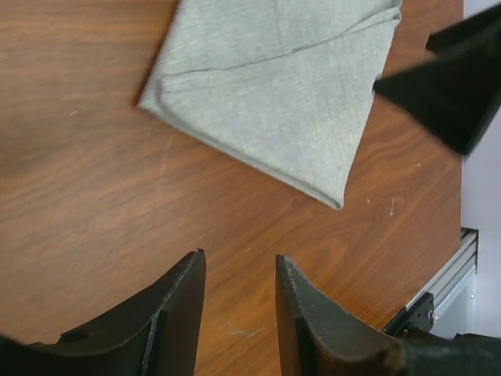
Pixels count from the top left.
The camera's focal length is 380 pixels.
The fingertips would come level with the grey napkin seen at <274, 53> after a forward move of 22 centimeters.
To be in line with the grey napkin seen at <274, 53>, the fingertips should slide 2 centimeters right.
